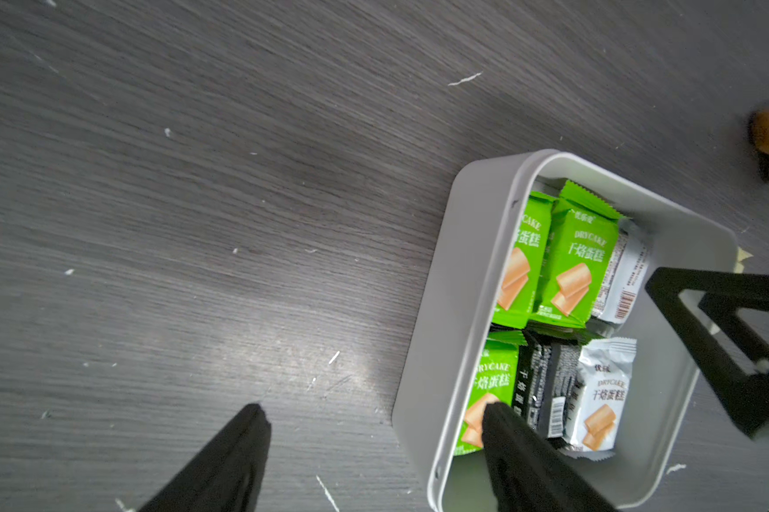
What lateral offset separates the white packet at (604, 369) from the gripper's fingertips (mm)? Return JSON. Use signs: + is right.
=> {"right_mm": 165}
is the green cookie packet at (516, 295) on the gripper's right side
Return JSON.
=> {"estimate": true}
Must the end effector translate rightward to align with the storage box at (492, 185)? Return JSON.
=> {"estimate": true}
Could you estimate how far the green cookie packet at (516, 295) is from the camera (mm)? Return JSON.
=> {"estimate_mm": 167}
